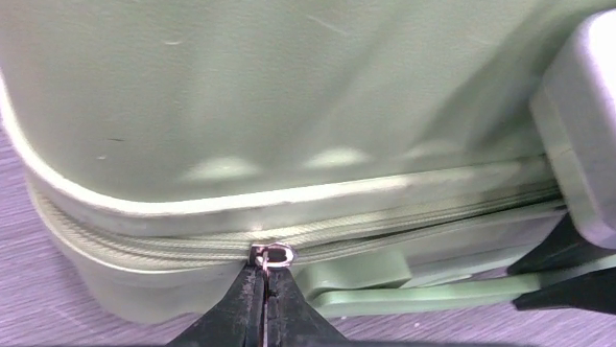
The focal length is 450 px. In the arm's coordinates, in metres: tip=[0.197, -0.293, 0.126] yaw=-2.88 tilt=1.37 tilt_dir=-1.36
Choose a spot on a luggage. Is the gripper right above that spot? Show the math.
Luggage: pixel (242, 109)
Going straight down, the gripper lands at: (263, 278)
Offset right in the picture: about -0.023 m
Offset up in the picture: about 0.011 m
Picture right, in the arm's axes = (cos(yaw), sin(yaw)) = (cos(-2.88), sin(-2.88)) = (-0.966, -0.259)
Picture up, in the arm's axes = (-sin(yaw), cos(yaw)) = (0.259, -0.966)
Move = offset right * picture right + offset up * picture up = -0.023 * (-0.966, -0.259) + 0.011 * (0.259, -0.966) = (0.025, -0.005) m
New position = tip + move = (0.197, -0.293) + (0.025, -0.005) = (0.222, -0.298) m
Length of the move = sqrt(0.025^2 + (-0.005)^2) = 0.025 m
Lined up (within 0.02 m)? 0.025 >= 0.02, so no
